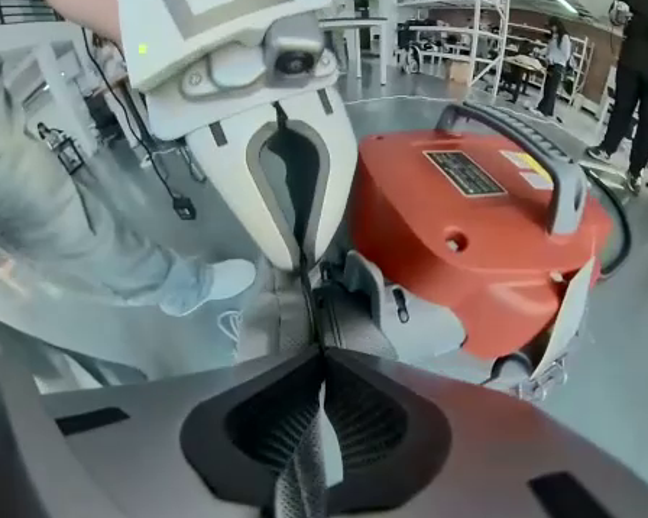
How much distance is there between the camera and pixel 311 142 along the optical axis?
0.104 meters

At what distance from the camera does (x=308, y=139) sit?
0.103m

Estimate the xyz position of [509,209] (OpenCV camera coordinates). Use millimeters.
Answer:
(102, -25, 96)

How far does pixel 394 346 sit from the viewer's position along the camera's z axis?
0.349 feet

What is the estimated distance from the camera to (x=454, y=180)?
0.365ft

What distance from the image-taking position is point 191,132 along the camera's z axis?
0.264ft

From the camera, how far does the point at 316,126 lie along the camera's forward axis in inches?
3.81

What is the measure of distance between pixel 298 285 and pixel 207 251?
25.04 inches

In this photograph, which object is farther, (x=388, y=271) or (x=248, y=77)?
(x=388, y=271)

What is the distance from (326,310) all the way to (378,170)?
0.284ft

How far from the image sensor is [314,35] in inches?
2.25

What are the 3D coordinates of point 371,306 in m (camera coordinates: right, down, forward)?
(0.025, 0.025, 0.113)

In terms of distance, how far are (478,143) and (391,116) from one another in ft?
4.447

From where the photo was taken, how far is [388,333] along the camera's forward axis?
105 mm

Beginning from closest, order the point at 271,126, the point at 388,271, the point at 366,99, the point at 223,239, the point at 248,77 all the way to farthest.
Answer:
the point at 248,77 < the point at 271,126 < the point at 388,271 < the point at 223,239 < the point at 366,99

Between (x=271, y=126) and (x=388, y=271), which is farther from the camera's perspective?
(x=388, y=271)

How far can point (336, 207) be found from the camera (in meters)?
0.122

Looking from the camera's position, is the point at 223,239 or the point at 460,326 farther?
the point at 223,239

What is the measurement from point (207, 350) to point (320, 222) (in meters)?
0.516

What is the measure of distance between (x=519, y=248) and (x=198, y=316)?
2.077 feet

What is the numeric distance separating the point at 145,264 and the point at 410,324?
1.590 feet

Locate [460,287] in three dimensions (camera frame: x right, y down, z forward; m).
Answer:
(0.061, 0.014, 0.088)

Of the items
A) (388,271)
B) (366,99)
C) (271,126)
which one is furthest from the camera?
(366,99)
